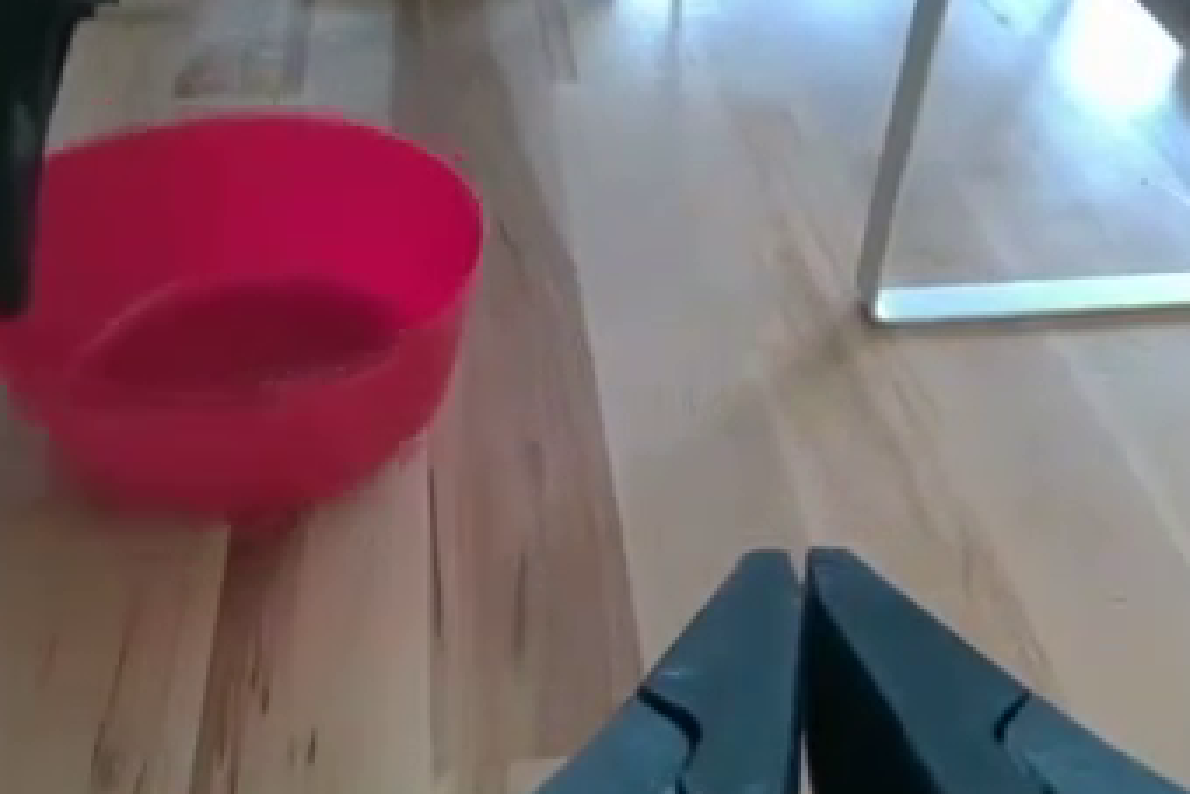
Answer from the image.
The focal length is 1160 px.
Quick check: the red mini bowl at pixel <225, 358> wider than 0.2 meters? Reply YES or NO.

NO

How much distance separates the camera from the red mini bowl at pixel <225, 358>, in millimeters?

approx. 298 millimeters

